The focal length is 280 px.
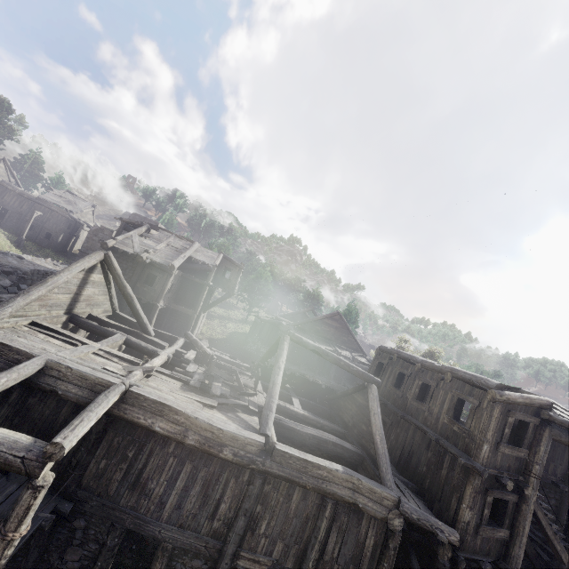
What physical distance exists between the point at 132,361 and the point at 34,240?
4167cm

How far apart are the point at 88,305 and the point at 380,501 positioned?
14.6 m

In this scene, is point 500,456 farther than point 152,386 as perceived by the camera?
Yes

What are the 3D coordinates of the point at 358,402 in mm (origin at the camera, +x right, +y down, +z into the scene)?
(3625, 5752, 13891)

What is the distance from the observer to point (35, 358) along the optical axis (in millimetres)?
7844

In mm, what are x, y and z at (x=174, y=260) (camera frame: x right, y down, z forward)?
(-8310, -1783, 21531)

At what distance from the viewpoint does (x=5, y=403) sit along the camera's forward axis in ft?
25.2

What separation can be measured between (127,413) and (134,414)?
19cm

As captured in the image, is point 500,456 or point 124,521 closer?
point 124,521

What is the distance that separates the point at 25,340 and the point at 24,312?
210 cm

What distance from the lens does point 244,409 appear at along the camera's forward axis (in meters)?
10.9

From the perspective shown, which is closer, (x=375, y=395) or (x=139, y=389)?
(x=139, y=389)

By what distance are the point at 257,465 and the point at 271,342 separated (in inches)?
898

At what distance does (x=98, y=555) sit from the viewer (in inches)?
304

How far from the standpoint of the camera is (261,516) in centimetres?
842

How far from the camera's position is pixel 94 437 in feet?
25.8

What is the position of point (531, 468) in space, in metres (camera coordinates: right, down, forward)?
(8.94, 6.68, 10.30)

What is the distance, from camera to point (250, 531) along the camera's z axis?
27.3 feet

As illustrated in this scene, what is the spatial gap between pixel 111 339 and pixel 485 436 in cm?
1486

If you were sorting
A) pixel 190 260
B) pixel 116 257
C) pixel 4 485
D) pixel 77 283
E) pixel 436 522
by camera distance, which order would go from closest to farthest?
pixel 4 485, pixel 436 522, pixel 77 283, pixel 116 257, pixel 190 260

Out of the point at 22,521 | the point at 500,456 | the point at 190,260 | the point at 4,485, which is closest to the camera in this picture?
the point at 22,521

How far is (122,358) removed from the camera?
1055 cm

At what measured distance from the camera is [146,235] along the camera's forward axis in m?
24.2
